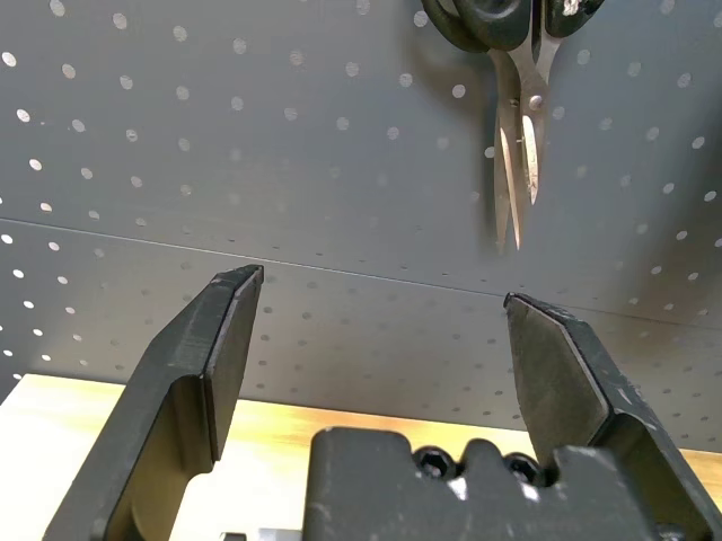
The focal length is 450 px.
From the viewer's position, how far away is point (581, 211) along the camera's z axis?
0.22m

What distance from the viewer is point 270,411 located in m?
0.30

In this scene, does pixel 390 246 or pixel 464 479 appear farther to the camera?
pixel 390 246

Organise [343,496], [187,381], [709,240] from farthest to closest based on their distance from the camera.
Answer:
[709,240] → [187,381] → [343,496]

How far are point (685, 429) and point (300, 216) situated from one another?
0.32 m

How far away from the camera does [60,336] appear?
0.26m

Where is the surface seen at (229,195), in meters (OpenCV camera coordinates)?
(-0.062, -0.037, 0.213)

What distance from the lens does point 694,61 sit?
0.591ft

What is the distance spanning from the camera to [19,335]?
26.3 cm

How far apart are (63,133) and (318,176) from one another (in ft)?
0.37

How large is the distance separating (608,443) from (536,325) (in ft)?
0.10

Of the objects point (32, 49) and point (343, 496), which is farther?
point (32, 49)

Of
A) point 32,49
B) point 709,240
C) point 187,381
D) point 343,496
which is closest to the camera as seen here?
point 343,496

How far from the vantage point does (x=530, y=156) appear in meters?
0.18

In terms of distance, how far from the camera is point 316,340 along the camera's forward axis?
0.27 metres

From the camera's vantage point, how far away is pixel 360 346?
271 millimetres

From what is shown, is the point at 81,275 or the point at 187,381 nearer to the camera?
the point at 187,381

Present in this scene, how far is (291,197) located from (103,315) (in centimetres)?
13.6

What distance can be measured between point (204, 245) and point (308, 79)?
0.324 feet

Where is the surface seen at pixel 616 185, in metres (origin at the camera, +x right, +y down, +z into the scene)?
(0.122, -0.042, 0.211)

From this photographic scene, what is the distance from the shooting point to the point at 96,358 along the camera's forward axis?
27.5 centimetres

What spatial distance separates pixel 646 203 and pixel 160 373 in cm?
23.1

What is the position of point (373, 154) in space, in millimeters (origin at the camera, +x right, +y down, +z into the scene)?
(6, -53, 202)
